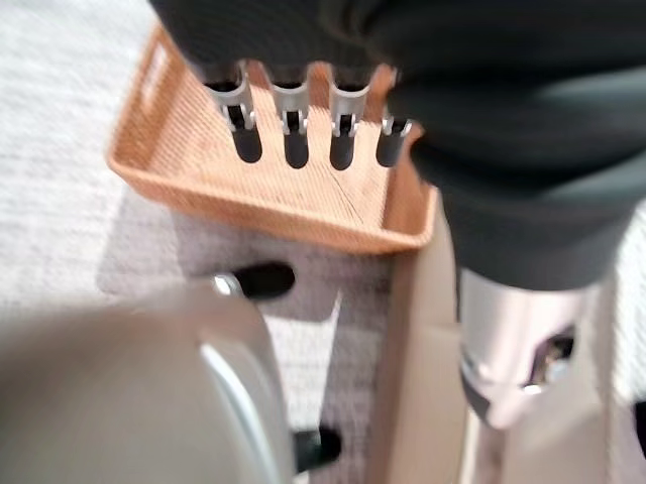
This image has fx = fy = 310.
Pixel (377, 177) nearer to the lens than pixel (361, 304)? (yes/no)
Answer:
yes
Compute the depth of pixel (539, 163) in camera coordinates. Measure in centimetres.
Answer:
6.7
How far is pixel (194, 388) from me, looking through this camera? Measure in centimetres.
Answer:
11.6
